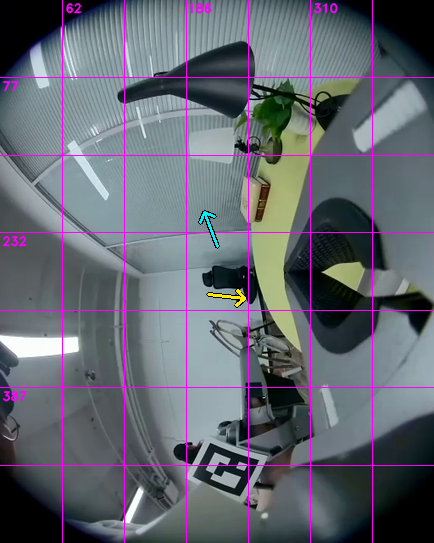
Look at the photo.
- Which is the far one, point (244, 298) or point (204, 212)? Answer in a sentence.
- The farther one is point (244, 298).
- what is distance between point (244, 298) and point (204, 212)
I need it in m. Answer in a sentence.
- My estimate is 1.81 meters.
